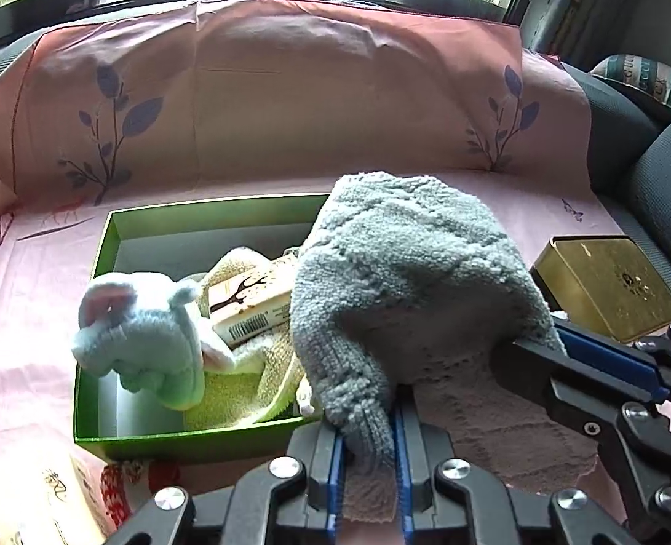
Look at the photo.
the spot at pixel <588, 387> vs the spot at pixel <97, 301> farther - the spot at pixel <97, 301>
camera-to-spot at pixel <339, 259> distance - 0.106m
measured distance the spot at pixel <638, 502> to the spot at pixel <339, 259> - 0.102m
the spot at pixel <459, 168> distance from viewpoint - 0.569m
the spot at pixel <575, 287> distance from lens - 0.210m
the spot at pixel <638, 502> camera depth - 0.052m
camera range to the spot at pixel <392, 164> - 0.532m
